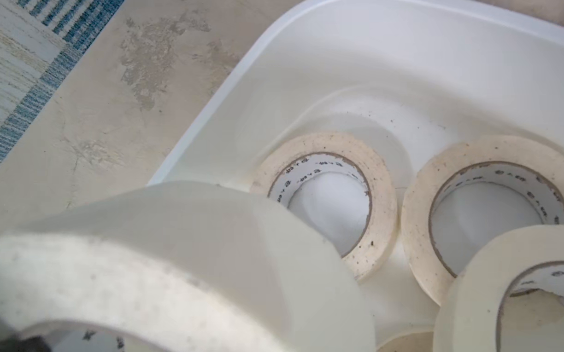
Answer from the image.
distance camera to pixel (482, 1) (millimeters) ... 274
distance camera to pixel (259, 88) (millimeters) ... 242
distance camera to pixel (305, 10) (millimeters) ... 225
